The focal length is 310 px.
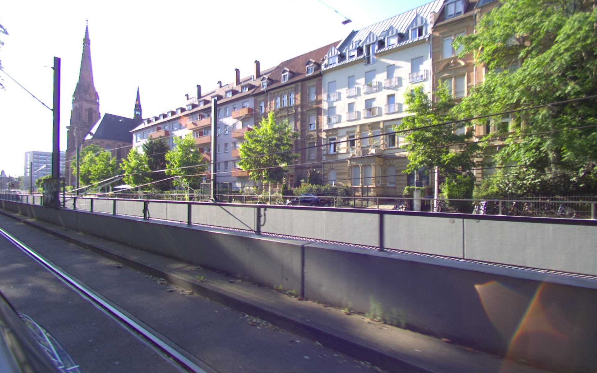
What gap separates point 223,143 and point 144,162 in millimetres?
13173

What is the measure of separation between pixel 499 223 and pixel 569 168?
1439cm

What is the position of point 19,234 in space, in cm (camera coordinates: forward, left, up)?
(1073, 950, -166)

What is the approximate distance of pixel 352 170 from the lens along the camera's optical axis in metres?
32.2

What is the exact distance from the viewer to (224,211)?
18116 millimetres

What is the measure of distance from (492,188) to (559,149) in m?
4.63

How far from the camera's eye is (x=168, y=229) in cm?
2269

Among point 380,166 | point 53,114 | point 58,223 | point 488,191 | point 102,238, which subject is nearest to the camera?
point 102,238

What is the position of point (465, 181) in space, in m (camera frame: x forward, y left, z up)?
(21.16, -11.68, 0.25)

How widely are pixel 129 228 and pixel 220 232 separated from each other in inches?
438

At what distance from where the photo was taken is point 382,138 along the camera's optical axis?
31.8 meters

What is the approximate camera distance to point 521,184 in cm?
1938

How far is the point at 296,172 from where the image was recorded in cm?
3918

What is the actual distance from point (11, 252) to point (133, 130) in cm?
7498

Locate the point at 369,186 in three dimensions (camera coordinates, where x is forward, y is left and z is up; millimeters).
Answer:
(30593, -7471, -69)

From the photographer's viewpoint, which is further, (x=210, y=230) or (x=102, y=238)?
(x=210, y=230)

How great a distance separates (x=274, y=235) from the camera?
15.3 metres

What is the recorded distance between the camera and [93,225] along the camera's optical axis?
9272 millimetres

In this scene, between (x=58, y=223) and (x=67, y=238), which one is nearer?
(x=67, y=238)

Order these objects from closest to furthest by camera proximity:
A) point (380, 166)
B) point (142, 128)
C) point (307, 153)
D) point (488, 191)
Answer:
point (488, 191) < point (380, 166) < point (307, 153) < point (142, 128)

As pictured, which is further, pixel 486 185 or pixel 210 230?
pixel 486 185

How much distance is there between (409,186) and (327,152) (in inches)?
541

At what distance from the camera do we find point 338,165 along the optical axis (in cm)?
3522
